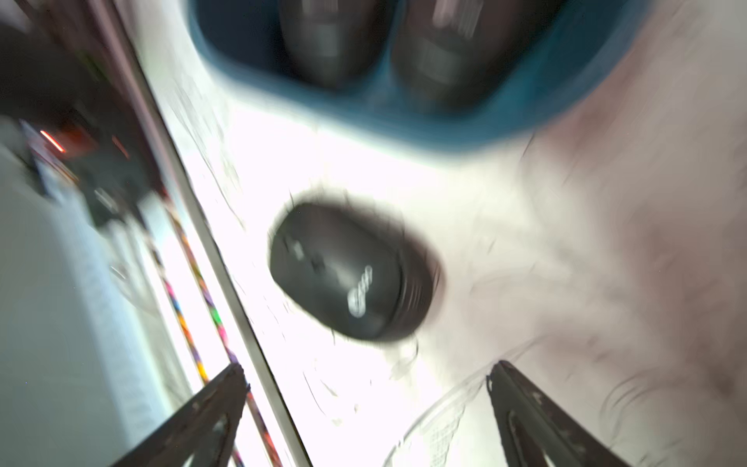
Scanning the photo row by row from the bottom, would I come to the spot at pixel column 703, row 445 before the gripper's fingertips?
Yes.
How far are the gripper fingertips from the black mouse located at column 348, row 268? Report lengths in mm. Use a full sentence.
The distance from the fingertips to the black mouse located at column 348, row 268 is 48 millimeters.
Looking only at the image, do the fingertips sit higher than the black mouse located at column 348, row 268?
No.
